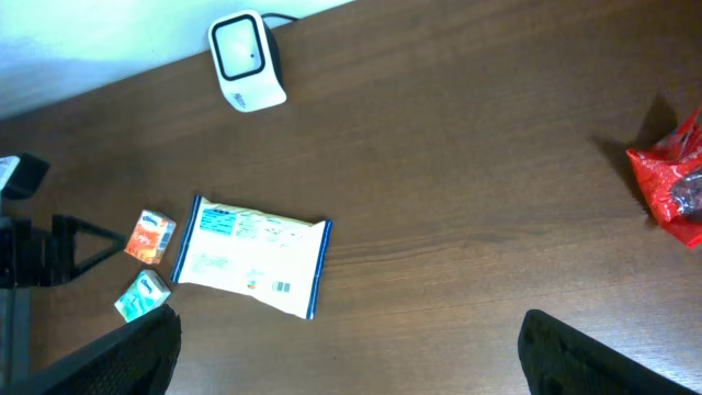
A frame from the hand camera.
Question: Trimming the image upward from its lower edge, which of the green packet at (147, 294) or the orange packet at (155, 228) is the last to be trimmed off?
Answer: the orange packet

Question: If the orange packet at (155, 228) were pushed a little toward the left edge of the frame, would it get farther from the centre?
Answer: yes

